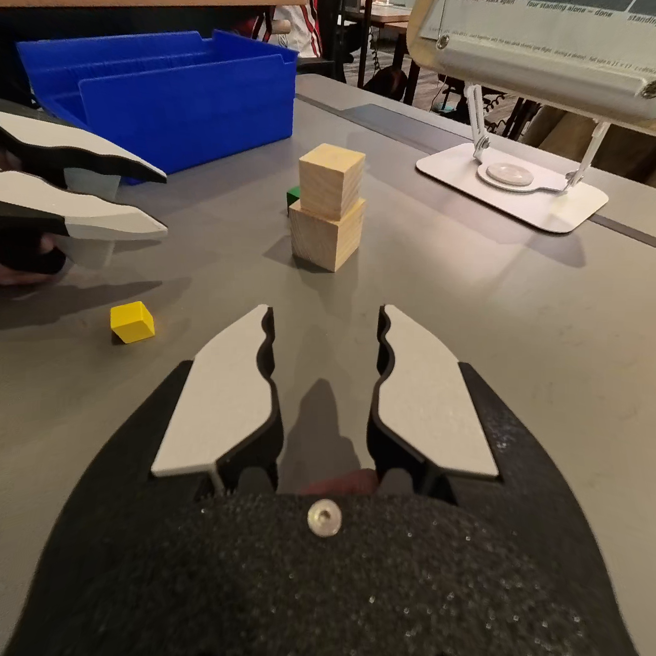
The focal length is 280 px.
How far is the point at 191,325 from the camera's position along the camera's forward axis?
0.717 feet

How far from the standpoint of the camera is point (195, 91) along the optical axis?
0.324 meters

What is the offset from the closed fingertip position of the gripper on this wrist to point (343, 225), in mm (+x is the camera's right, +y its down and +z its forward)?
(14, -77, 89)

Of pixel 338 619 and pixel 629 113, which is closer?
pixel 338 619

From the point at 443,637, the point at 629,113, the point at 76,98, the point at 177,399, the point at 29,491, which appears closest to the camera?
the point at 443,637

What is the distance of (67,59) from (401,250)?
1.703 feet

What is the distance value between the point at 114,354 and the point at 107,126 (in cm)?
26.0

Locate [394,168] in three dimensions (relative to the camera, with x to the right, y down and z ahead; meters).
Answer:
(0.099, -0.237, 0.409)

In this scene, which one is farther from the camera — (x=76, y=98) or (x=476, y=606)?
(x=76, y=98)

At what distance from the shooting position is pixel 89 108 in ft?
0.887

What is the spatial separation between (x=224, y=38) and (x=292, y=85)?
0.178m

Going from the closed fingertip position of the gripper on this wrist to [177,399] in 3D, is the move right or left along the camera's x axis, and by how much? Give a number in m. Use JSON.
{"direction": "left", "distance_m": 0.041}

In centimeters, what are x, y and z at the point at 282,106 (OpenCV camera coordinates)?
(-6.9, -33.5, 41.7)

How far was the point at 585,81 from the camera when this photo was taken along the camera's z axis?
8.86 inches

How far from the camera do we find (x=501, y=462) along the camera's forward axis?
2.46 inches

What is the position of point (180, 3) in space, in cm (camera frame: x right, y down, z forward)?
(-28.5, -62.5, 53.0)

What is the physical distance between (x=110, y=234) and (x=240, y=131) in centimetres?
30.6

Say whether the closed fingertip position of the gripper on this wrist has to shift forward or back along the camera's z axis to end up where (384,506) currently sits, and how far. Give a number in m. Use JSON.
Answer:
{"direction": "back", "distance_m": 0.092}

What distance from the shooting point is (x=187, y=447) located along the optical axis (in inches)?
2.54

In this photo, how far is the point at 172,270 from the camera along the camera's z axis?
0.839 ft

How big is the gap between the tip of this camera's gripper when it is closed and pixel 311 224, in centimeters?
12.3

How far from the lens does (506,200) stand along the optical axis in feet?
1.168

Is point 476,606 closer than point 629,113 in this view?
Yes

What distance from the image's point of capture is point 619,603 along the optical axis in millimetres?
130

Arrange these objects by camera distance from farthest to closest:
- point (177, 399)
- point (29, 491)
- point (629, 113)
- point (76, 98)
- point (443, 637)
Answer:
point (76, 98) > point (629, 113) > point (29, 491) > point (177, 399) > point (443, 637)

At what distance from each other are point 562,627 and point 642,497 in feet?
0.648

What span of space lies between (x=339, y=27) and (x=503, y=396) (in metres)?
2.888
